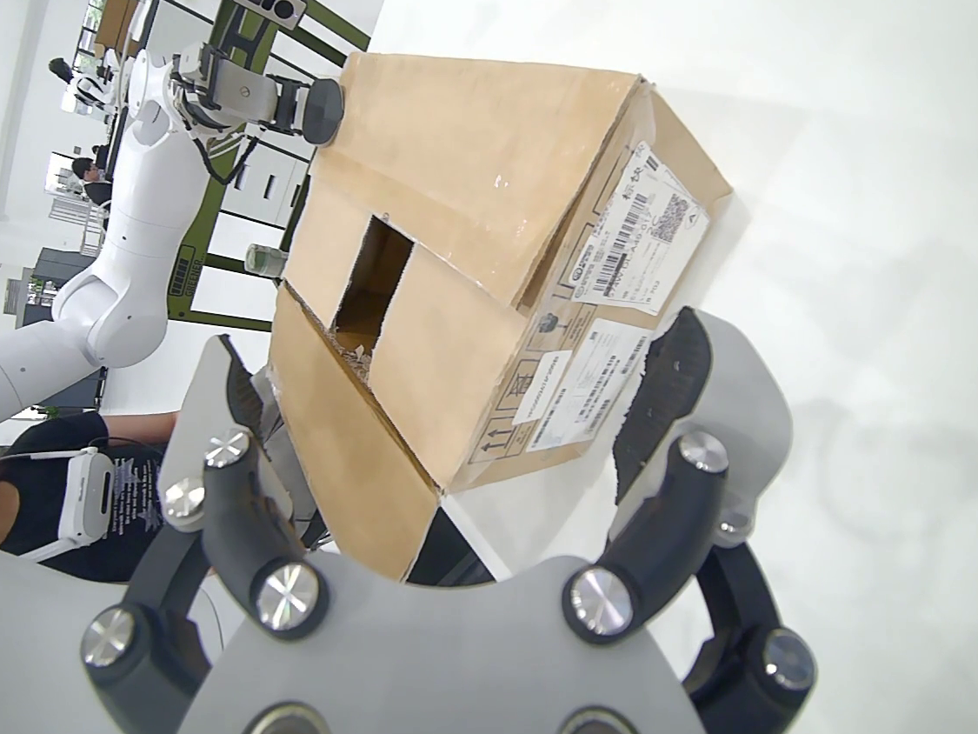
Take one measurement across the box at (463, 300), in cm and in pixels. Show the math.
Actual span ~ 32.3 cm
Edges: (303, 216), (623, 384)
Apparent span = sqrt((623 - 303)**2 + (384 - 216)**2) = 361 px
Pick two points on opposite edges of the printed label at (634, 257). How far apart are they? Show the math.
Actual span ~ 8.0 cm
Edges: (610, 304), (676, 178)
Apparent span = sqrt((676 - 610)**2 + (304 - 178)**2) = 142 px
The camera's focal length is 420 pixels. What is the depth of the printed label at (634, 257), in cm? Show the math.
Depth = focal length * actual span / apparent span = 420 * 8.0 / 142 = 23.7 cm
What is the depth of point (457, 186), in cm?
24.7
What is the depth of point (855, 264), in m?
0.23
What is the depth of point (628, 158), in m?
0.19
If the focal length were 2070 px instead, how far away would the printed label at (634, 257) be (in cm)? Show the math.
Depth = focal length * actual span / apparent span = 2070 * 8.0 / 142 = 116.6 cm
